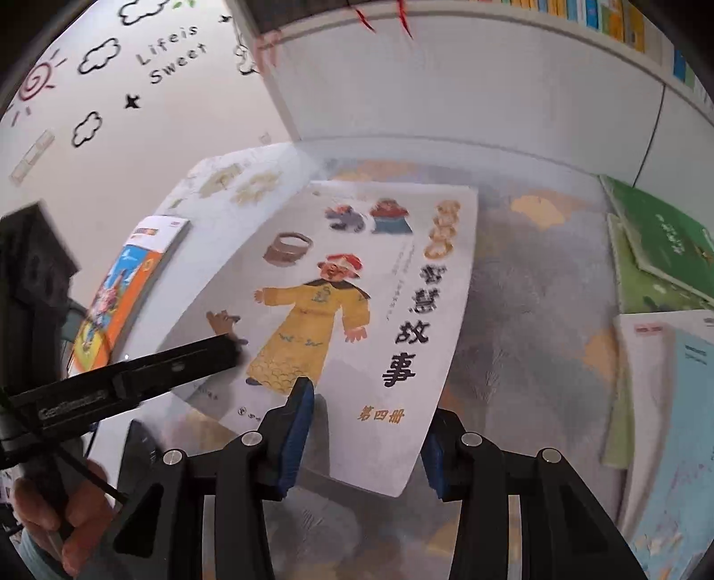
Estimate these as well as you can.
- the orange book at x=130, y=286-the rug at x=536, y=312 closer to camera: the rug
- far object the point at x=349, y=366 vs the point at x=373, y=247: the point at x=373, y=247
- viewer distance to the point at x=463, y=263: 16.1 centimetres
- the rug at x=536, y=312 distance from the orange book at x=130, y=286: 46.3 centimetres
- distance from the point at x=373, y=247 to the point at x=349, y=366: 8.8 centimetres
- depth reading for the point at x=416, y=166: 26.4 centimetres
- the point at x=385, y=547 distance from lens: 11.7 centimetres
